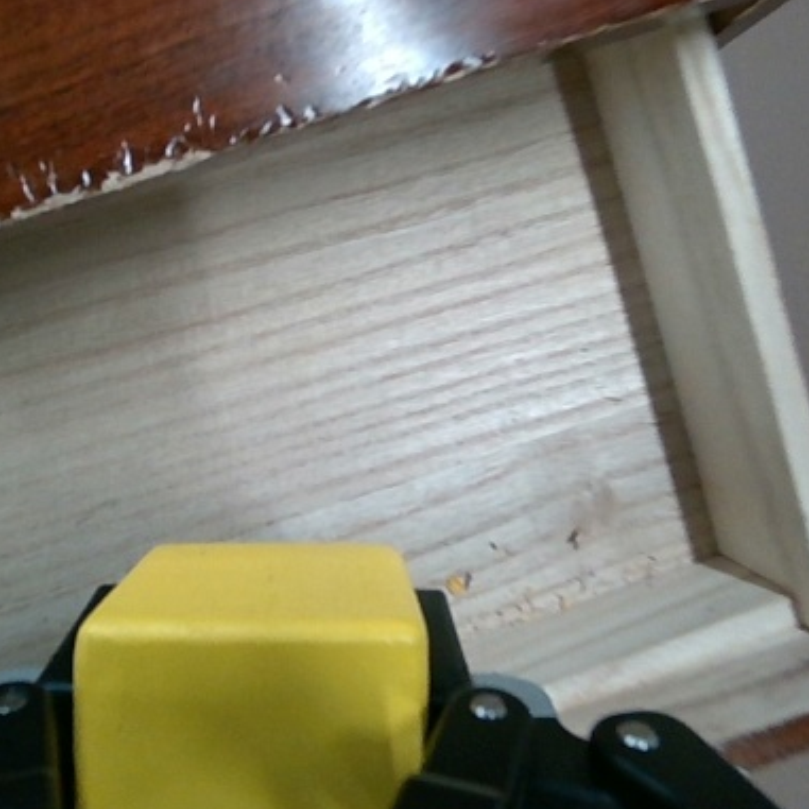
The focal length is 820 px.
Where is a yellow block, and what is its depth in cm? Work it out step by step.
Location: (251, 676)
Edge pixels: (77, 692), (425, 692)
Size in pixels = 425 - 77 = 348 px
Actual size ~ 4.9 cm
Distance = focal length * actual size / size in pixels = 820 * 4.9 / 348 = 11.5 cm
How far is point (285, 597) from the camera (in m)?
0.127
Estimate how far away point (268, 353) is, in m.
0.248
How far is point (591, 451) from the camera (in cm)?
25.7
